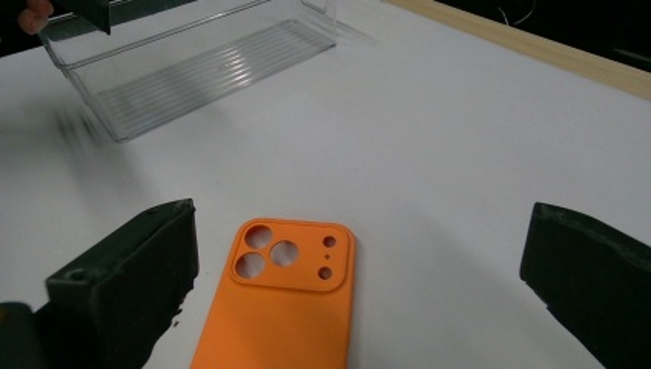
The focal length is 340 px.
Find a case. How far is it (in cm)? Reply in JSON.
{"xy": [277, 306], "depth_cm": 17.5}
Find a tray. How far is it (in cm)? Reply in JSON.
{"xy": [200, 62], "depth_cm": 31.9}
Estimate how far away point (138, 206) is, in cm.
24.1
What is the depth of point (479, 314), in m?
0.18
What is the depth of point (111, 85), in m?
0.26
